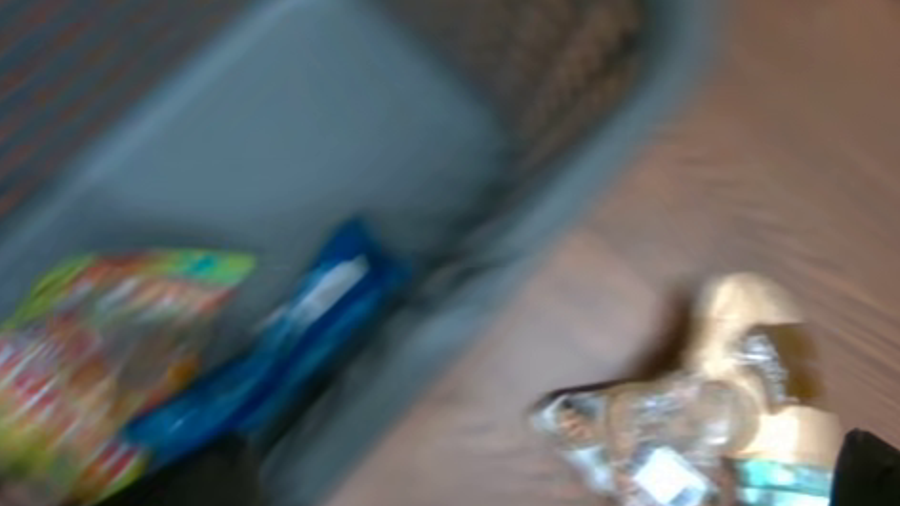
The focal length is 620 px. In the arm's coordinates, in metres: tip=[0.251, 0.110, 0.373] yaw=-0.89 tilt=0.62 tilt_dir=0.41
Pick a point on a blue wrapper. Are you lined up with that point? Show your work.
Blue wrapper: at (243, 394)
Where the gripper would land if it went straight down: (441, 360)
Offset right in the picture ~ -0.129 m
Offset up in the picture ~ -0.021 m
Picture right, in the arm's axes = (cos(yaw), sin(yaw)) = (cos(-0.89), sin(-0.89)) = (0.629, -0.777)
Picture up, in the arm's axes = (-sin(yaw), cos(yaw)) = (0.777, 0.629)
Move = offset right * picture right + offset up * picture up = -0.129 * (0.629, -0.777) + (-0.021) * (0.777, 0.629) = (-0.097, 0.087) m
Goal = tip + move = (0.251, 0.110) + (-0.097, 0.087) = (0.154, 0.197) m
Distance to move = sqrt((-0.097)**2 + 0.087**2) = 0.130 m
Lined up (within 0.02 m)? 0.130 >= 0.02, so no
